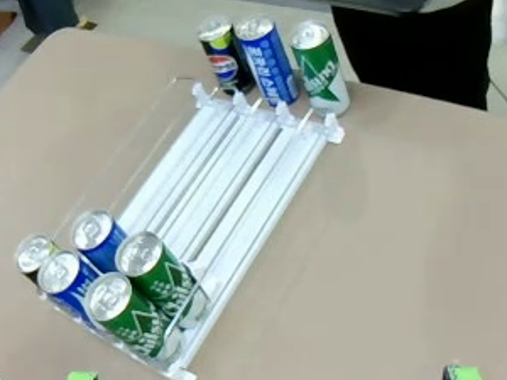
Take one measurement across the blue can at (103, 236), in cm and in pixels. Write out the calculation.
Actual size: about 4.6 cm
Endpoints: (84, 256), (115, 225)
Size in the image = sqrt((115 - 84)^2 + (256 - 225)^2) = 44 px
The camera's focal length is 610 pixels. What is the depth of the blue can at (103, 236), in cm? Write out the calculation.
Distance from the camera = focal length * actual size / size in the image = 610 * 4.6 / 44 = 63.8 cm
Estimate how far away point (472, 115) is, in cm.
75.3
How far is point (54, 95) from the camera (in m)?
1.038
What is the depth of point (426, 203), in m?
0.699
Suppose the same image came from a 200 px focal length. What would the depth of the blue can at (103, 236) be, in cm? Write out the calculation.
Distance from the camera = focal length * actual size / size in the image = 200 * 4.6 / 44 = 20.9 cm
